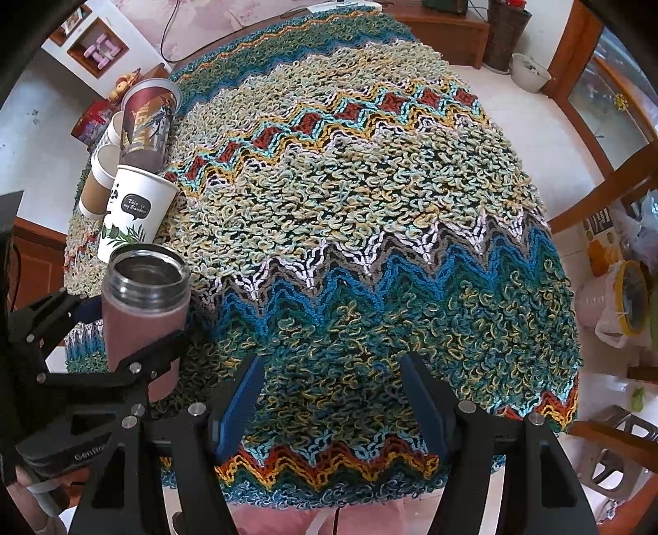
Given point (237, 349) and point (492, 302), the farther one from the lens is point (237, 349).
Given point (149, 203) and point (523, 360), the farther one from the lens is point (149, 203).
Looking through the camera, point (286, 430) is about 160 millimeters away.
